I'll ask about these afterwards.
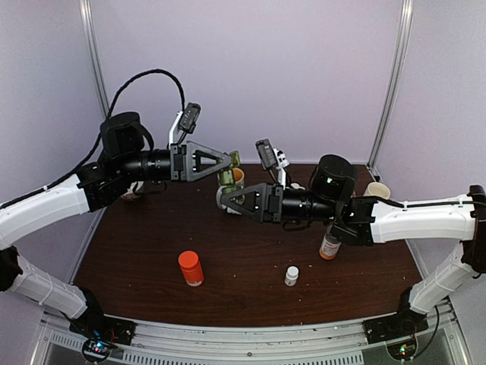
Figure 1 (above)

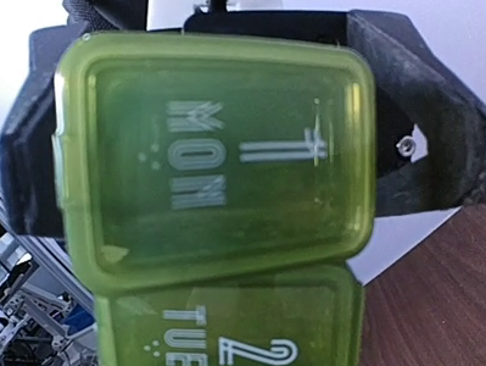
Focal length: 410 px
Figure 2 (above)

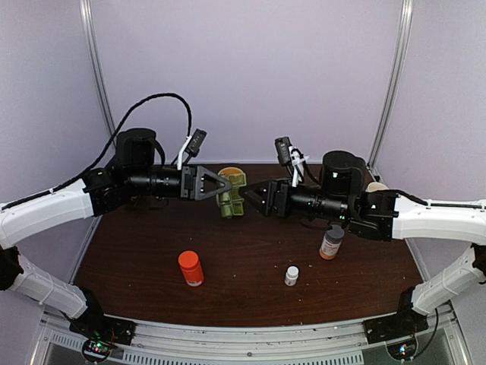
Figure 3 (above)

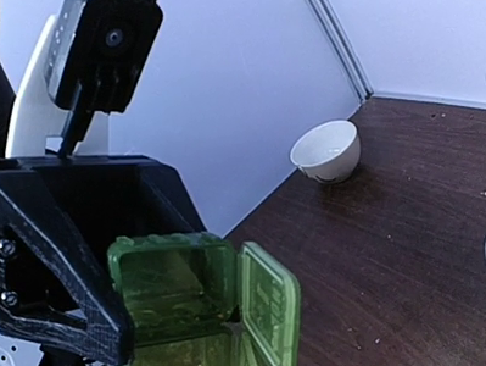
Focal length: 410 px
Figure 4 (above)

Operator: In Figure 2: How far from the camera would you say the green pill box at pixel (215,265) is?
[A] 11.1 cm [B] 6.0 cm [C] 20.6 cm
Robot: [B]
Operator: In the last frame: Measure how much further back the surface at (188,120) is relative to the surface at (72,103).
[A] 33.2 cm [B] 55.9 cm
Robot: [B]
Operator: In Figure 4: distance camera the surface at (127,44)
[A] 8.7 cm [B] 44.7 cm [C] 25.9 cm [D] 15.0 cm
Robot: [D]
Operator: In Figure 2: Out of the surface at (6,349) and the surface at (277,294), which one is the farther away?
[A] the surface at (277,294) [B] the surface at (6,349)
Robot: [B]
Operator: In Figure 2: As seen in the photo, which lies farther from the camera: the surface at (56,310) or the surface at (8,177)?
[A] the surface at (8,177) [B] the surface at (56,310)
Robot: [B]
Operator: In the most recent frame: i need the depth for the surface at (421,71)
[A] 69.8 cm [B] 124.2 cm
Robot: [A]
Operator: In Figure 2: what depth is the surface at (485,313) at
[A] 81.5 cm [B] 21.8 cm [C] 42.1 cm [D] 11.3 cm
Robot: [C]
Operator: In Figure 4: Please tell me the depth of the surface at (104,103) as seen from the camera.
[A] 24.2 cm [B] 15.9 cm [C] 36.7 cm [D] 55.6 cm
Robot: [B]
